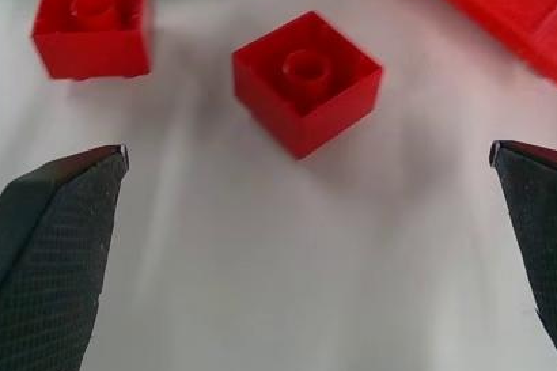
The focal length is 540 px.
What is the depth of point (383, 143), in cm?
17.1
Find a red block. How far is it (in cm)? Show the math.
Location: (304, 83)
Edges: (263, 37), (350, 124)
Apparent span = sqrt((350 - 263)^2 + (124 - 37)^2) = 123 px
Physical span ≈ 3.7 cm
Depth = focal length * physical span / apparent span = 540 * 3.7 / 123 = 16.2 cm
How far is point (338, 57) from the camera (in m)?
0.166
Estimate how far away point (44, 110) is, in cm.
17.7
